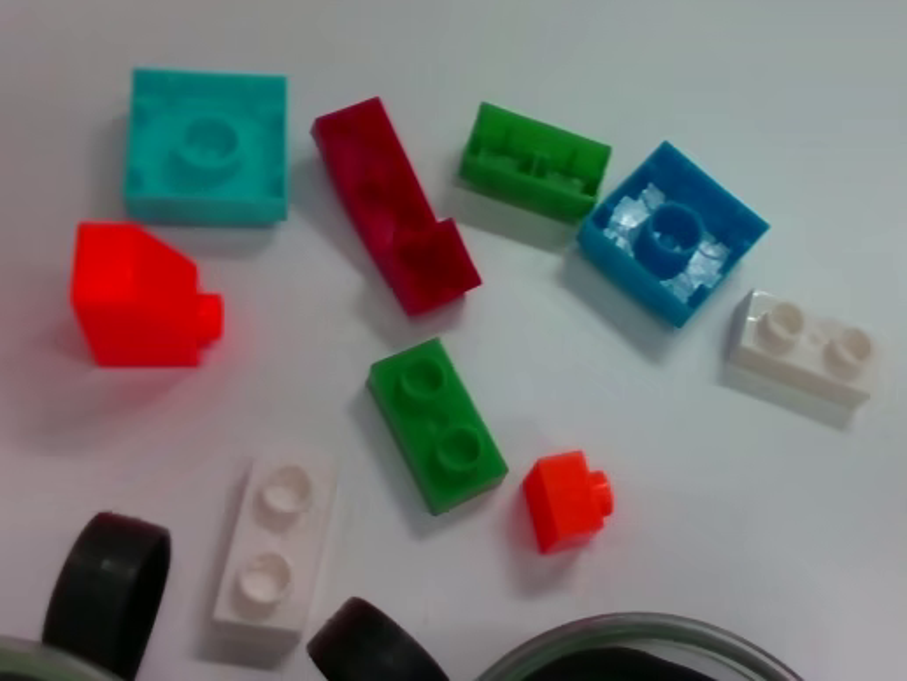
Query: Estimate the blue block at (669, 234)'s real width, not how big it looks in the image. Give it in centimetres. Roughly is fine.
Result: 3 centimetres
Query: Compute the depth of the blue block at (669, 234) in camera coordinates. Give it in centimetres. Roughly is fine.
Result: 24 centimetres
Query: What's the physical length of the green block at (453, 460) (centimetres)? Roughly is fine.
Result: 3 centimetres
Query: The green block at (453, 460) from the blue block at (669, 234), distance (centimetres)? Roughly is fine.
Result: 7 centimetres
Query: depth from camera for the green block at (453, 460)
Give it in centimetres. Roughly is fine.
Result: 20 centimetres
